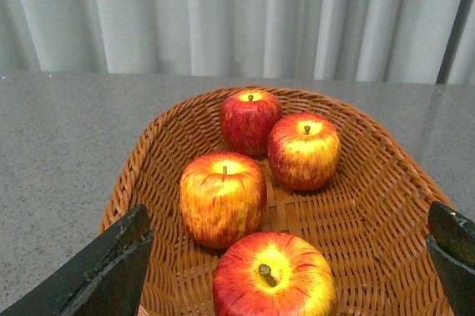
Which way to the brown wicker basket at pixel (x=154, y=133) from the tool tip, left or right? left
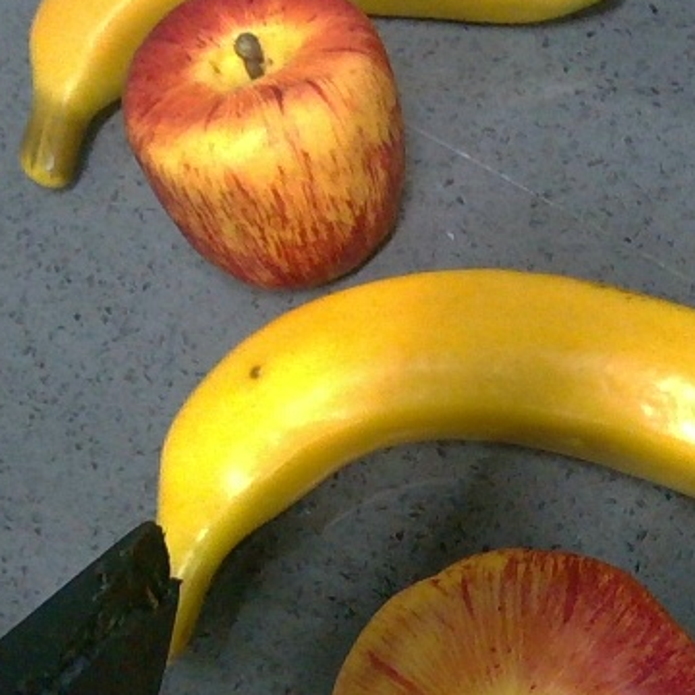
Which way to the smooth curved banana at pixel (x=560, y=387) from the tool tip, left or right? right
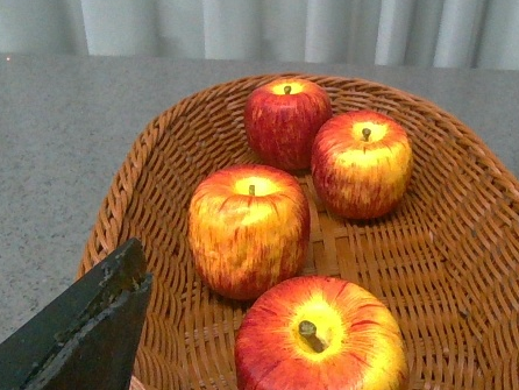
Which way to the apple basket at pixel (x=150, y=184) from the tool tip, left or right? left
